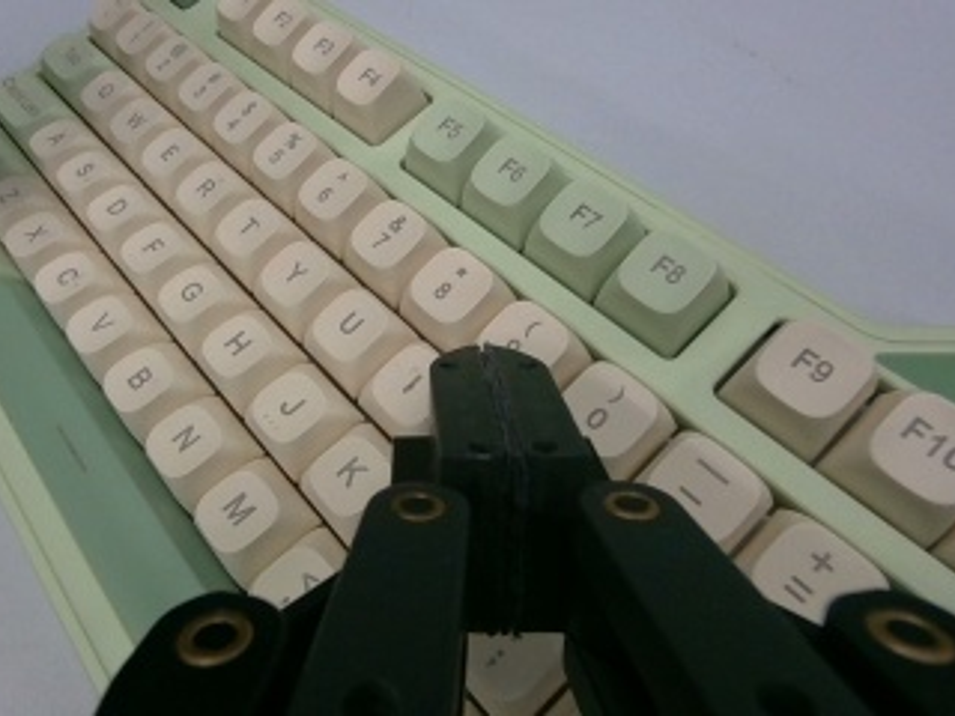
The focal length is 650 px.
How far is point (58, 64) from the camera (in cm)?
19.3
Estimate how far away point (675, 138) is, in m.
0.181
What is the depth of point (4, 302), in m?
0.151
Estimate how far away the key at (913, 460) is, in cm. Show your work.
Physical span ≈ 1.9 cm
Edges: (876, 511), (954, 406)
Span in pixels = √((954 - 876)² + (511 - 406)²) = 131 px
Depth = focal length × physical span / span in pixels = 650 × 1.9 / 131 = 9.4 cm
